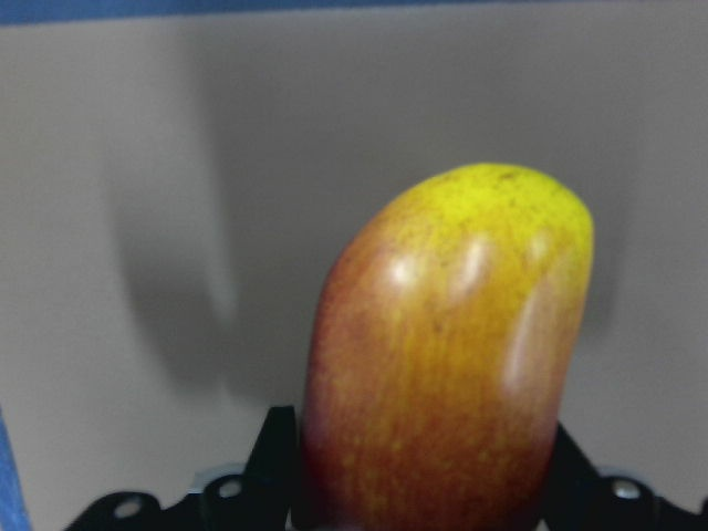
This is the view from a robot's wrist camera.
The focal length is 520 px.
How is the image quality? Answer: The image is somewhat soft and grainy, with shiny highlights on the fruit and blurry shadows behind it.
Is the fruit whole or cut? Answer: Whole
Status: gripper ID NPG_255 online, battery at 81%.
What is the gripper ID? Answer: NPG_255
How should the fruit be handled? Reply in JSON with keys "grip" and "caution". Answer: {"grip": "gentle but secure, around the sides", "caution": "smooth skin may slip, and squeezing may bruise it"}
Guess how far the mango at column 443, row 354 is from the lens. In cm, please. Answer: Somewhere near 11 centimeters.
